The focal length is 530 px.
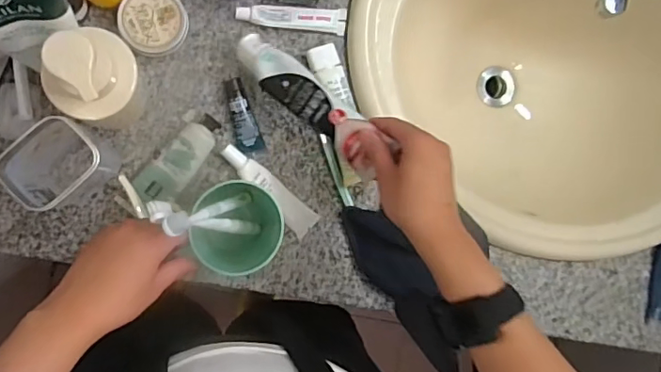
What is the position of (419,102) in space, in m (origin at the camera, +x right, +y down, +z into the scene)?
(0.127, -0.124, 0.791)

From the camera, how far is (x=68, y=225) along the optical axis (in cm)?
53.4

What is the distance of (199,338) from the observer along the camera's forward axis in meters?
0.613

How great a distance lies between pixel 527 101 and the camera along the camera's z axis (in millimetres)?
789

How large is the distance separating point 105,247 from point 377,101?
332 millimetres

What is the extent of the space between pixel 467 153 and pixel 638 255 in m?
0.248

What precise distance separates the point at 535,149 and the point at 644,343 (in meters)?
0.275

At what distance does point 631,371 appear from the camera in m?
1.106

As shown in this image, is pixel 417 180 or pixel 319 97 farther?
pixel 319 97

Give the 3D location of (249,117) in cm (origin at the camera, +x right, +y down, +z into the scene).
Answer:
(-8.9, -7.5, 56.6)

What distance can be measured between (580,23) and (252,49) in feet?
1.487

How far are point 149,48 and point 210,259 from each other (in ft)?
0.726

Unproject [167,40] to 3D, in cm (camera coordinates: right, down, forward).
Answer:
(-16.8, -14.9, 52.7)

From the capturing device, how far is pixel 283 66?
0.535m

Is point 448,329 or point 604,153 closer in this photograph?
point 448,329

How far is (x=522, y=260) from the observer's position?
66.3 centimetres

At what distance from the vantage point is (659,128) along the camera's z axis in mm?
719

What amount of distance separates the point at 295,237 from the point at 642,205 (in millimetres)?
439

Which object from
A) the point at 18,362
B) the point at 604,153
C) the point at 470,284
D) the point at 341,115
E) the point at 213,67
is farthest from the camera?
the point at 604,153

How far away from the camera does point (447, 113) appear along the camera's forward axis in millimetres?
805

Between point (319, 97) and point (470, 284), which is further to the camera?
point (319, 97)

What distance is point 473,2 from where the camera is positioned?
71.4 cm

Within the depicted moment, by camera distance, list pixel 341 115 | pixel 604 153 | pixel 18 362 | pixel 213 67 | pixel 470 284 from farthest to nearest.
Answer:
pixel 604 153
pixel 213 67
pixel 341 115
pixel 470 284
pixel 18 362
